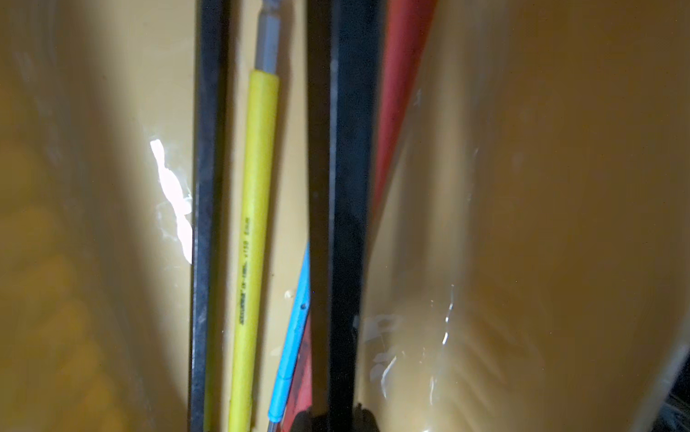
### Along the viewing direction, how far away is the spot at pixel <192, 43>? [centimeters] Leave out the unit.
9

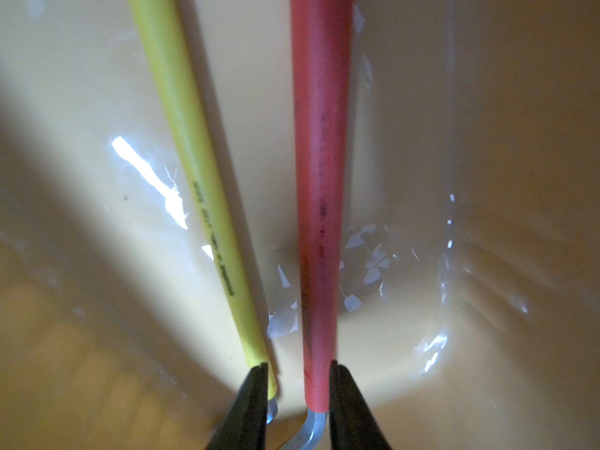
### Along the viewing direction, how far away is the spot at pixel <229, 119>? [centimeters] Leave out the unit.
6

